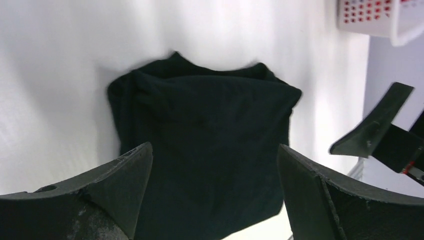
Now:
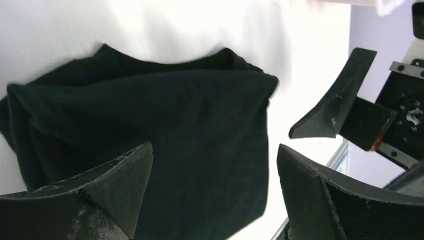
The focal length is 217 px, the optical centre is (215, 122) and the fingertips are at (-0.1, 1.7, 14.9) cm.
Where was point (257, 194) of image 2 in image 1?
[276, 191]
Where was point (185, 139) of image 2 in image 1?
[222, 132]
